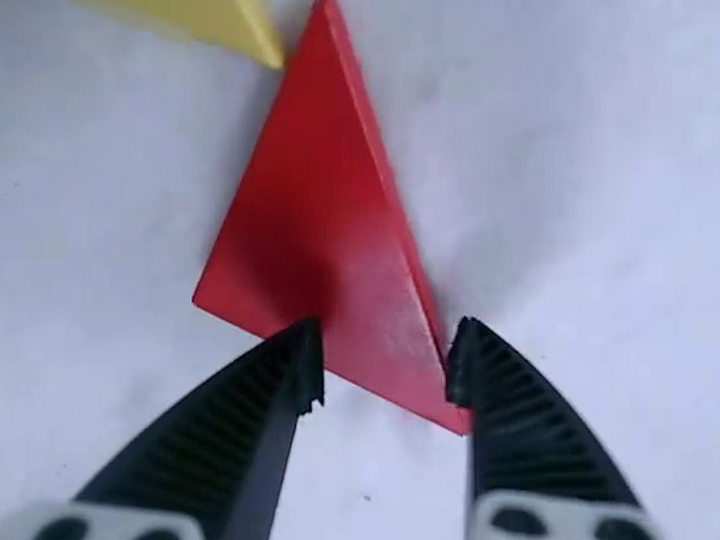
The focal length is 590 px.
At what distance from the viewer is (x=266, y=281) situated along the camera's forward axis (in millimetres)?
128

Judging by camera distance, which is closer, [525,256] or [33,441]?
[525,256]

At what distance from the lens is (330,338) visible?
0.431 feet

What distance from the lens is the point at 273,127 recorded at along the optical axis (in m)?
0.111

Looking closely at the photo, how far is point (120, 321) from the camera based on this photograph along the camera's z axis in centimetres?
14.7

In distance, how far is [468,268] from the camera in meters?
0.122

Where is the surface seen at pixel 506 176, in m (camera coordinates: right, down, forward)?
(0.028, -0.018, 0.112)

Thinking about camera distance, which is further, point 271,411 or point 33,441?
point 33,441

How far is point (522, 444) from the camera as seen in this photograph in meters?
0.093

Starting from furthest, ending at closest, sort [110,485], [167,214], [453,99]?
1. [167,214]
2. [453,99]
3. [110,485]

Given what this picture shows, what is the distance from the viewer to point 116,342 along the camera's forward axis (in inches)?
5.92

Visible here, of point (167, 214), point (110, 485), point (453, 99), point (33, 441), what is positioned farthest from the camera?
point (33, 441)

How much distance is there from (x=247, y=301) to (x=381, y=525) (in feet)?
0.250

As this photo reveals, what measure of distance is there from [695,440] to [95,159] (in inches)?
5.73

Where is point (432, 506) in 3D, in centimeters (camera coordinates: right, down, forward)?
(1.9, 6.2, 15.6)

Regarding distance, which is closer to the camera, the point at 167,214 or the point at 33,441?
the point at 167,214

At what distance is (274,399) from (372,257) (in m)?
0.035

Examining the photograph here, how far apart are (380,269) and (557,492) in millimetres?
54

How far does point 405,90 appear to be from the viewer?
10.8 cm

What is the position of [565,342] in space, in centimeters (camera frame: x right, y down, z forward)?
(4.4, 1.5, 12.6)

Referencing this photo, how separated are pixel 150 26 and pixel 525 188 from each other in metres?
0.078

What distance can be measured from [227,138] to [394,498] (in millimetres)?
102

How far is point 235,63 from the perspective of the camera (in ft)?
0.366
